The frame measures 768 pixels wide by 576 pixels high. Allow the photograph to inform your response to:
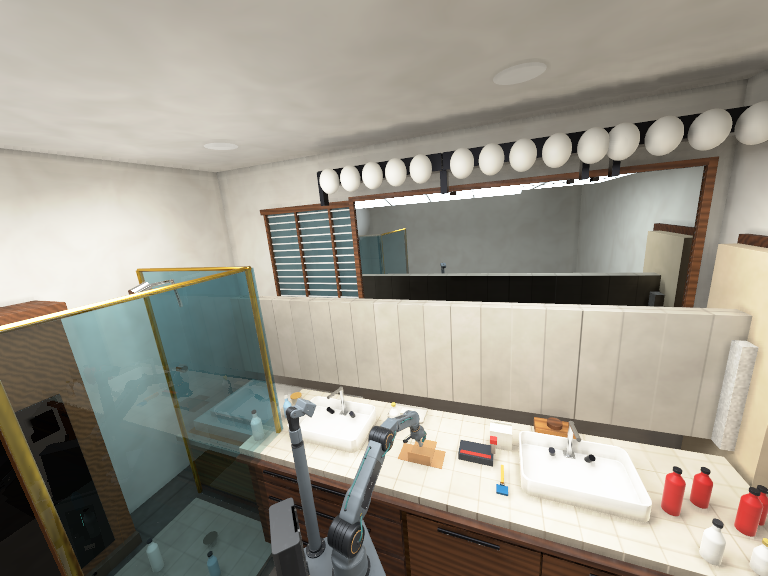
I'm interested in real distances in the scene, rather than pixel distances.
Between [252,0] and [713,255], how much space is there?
116.63 inches

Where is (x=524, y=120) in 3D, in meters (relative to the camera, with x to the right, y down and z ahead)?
(1.055, -1.258, 2.255)

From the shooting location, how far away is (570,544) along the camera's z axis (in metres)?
1.37

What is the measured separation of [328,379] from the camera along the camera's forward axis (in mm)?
2703

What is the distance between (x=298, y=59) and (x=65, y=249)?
7.811ft

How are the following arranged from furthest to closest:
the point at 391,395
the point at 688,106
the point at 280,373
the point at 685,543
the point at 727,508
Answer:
the point at 391,395 > the point at 280,373 > the point at 688,106 > the point at 727,508 > the point at 685,543

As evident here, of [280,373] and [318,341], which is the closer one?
[318,341]

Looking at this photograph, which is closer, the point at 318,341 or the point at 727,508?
the point at 727,508

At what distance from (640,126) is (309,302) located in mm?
2506

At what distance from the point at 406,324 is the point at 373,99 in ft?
4.85

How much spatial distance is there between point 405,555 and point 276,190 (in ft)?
10.71

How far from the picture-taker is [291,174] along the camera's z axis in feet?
10.08

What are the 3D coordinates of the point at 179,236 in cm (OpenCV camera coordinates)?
(-206.4, -52.0, 303.1)

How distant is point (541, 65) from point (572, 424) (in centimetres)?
187.1

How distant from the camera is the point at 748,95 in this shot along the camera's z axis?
1.80m

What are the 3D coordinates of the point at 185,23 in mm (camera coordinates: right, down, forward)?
(-608, -811, 921)

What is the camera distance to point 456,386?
226.7 centimetres

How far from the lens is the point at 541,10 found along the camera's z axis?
1.00m

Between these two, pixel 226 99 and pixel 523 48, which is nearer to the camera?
pixel 523 48

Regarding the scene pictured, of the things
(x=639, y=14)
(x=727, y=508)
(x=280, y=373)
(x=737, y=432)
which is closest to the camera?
(x=639, y=14)

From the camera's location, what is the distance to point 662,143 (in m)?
1.62

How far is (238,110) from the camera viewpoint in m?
1.65

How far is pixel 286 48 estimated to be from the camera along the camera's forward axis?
109.7cm
